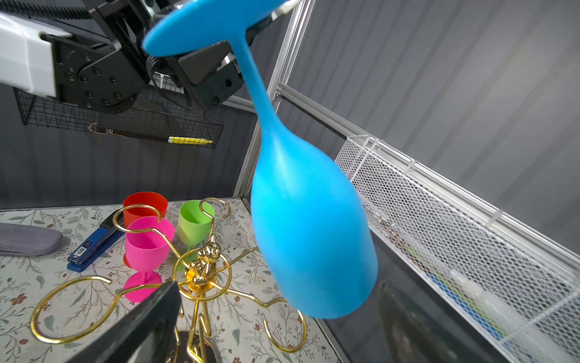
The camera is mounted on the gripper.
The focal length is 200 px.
Of the spot at pixel (418,351) and the spot at pixel (326,309), nearest the camera position is the spot at pixel (418,351).
The estimated depth of the spot at pixel (225,185) from the camera is 89.7 cm.
From the lens, the spot at pixel (387,79) is about 47.1 cm away.
In the comparison between the spot at pixel (128,283) and the spot at pixel (165,29), the closer to the camera is the spot at pixel (165,29).
